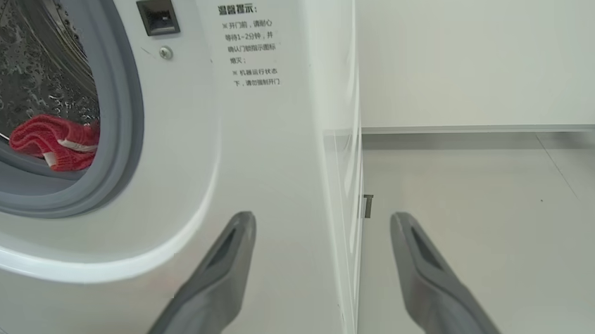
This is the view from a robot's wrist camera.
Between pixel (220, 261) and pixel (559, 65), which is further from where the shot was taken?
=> pixel (559, 65)
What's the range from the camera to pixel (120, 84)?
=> 233 millimeters
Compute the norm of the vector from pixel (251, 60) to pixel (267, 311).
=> 241 millimeters
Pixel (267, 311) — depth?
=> 331 millimeters
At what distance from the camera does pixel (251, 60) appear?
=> 195 millimeters
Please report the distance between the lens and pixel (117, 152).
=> 266 millimeters
